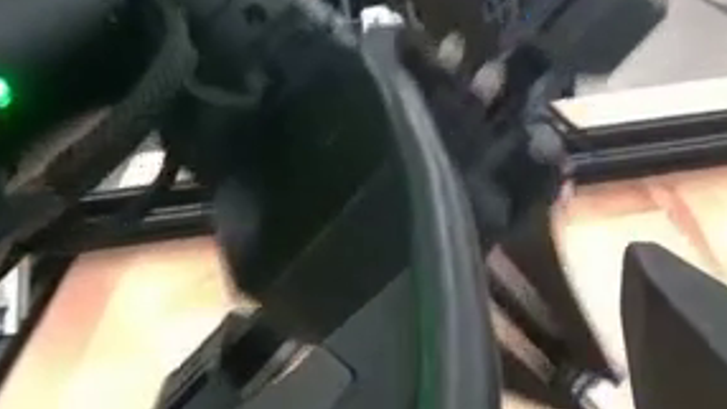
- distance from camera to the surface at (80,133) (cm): 17.6
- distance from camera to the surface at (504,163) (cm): 24.3
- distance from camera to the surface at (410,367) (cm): 7.4
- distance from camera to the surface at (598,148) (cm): 74.6
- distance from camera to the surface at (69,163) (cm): 17.5
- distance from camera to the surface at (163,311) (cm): 64.8
